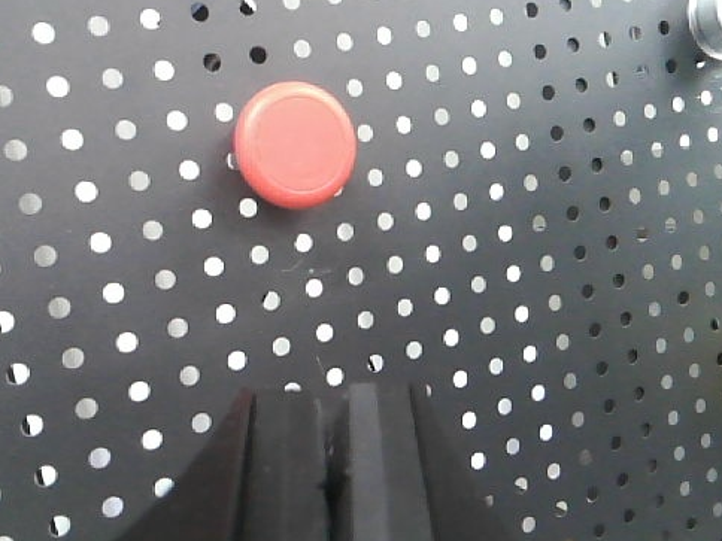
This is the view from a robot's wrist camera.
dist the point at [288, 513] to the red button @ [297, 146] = 160 mm
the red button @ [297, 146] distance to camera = 230 mm
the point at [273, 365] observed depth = 253 mm
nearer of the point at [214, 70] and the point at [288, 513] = the point at [288, 513]
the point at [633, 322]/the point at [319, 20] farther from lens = the point at [633, 322]
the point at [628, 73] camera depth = 312 mm
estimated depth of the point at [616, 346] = 315 mm
